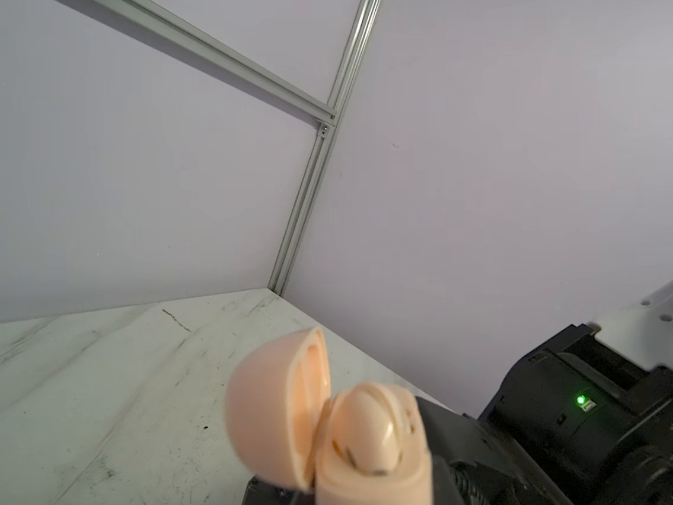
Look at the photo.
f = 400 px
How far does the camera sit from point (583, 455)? Estimated at 18.0 cm.
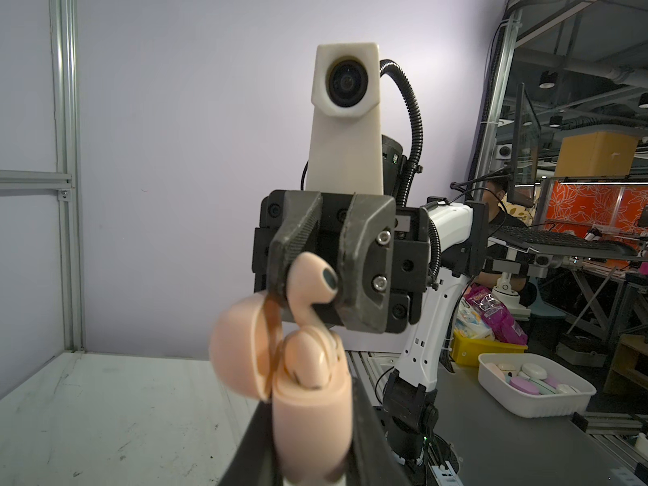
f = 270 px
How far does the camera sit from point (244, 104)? Estimated at 65.6 cm.
